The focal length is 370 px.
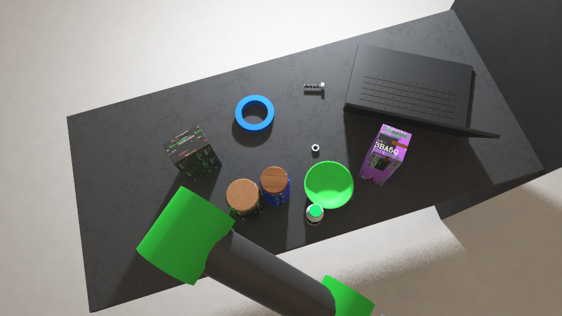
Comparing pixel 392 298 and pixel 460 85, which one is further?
pixel 392 298

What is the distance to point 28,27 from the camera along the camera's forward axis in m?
2.131

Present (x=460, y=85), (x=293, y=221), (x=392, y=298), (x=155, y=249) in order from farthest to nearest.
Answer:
(x=392, y=298)
(x=460, y=85)
(x=293, y=221)
(x=155, y=249)

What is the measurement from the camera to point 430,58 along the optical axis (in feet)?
3.601

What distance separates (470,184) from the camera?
981 millimetres

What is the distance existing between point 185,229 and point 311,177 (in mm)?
531

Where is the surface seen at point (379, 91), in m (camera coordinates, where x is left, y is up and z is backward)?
(-0.285, 0.194, -1.068)

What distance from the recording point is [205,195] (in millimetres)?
996

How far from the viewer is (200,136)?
874 millimetres

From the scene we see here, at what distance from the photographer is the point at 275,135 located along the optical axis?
1.047 metres

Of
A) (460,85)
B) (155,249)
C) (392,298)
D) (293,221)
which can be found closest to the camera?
(155,249)

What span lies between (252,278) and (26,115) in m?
1.956

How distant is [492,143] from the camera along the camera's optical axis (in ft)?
3.334

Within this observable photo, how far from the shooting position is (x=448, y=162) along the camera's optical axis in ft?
3.292

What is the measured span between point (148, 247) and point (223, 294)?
1222 millimetres

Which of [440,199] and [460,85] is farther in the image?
[460,85]

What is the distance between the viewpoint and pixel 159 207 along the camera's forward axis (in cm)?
98.9

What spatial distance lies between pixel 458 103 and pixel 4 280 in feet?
6.558

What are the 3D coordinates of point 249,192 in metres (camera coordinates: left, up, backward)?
(0.075, -0.081, -0.870)

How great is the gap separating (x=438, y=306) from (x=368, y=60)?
112.0 cm

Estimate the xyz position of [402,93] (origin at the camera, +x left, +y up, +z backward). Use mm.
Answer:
(-350, 185, -1061)

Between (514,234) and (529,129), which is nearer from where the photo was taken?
(529,129)

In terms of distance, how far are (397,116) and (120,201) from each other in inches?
29.52
